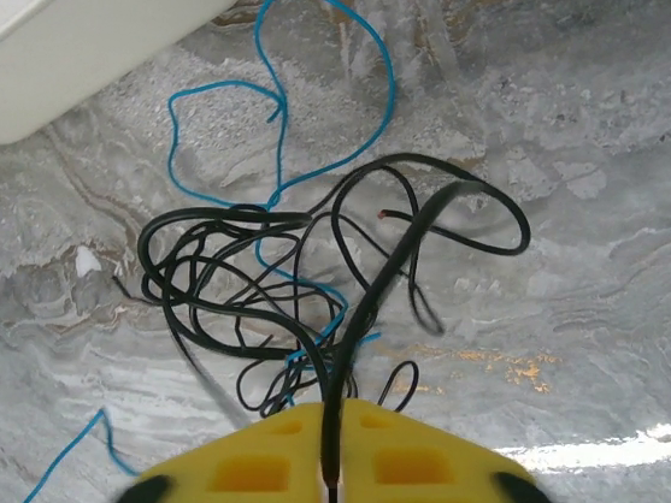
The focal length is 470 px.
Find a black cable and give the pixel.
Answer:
(423,217)

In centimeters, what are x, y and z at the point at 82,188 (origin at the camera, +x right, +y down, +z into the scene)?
(-14.5, -3.6, 26.4)

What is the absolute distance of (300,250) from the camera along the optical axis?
0.681ft

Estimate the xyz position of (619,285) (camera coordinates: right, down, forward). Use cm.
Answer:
(9.4, 1.1, 15.7)

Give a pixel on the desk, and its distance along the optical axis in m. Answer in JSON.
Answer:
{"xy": [602, 258], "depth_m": 0.158}

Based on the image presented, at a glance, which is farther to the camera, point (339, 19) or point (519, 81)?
point (339, 19)

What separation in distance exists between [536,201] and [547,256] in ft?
0.07

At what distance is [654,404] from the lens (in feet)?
0.51

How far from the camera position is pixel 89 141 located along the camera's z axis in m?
0.26

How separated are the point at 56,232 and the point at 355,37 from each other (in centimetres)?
21.3

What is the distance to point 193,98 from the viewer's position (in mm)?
224

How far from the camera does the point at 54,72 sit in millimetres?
200

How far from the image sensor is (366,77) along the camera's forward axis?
0.19 metres

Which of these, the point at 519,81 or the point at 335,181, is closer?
the point at 519,81

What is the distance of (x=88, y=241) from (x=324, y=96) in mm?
166

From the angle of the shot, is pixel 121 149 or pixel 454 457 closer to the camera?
pixel 454 457

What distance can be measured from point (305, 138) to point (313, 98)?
1.7 cm

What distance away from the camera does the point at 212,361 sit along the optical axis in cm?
23.7

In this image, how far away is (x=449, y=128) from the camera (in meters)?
0.17

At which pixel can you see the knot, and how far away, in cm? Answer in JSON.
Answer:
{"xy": [249, 283], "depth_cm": 22.1}
